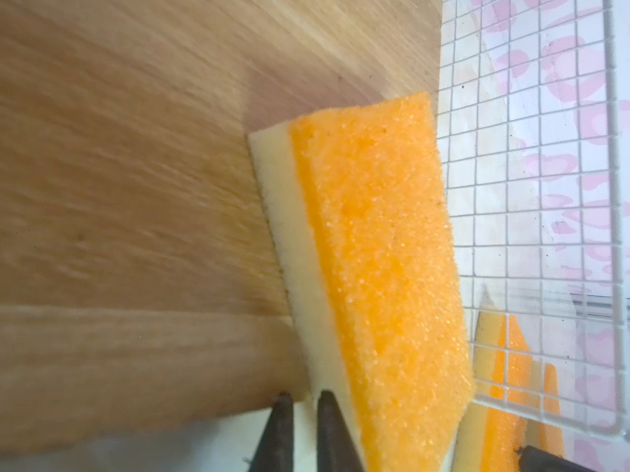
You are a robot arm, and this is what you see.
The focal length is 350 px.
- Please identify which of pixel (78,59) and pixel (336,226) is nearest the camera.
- Pixel (78,59).
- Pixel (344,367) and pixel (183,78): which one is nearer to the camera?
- Pixel (183,78).
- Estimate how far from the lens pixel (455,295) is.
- 13.9 cm.
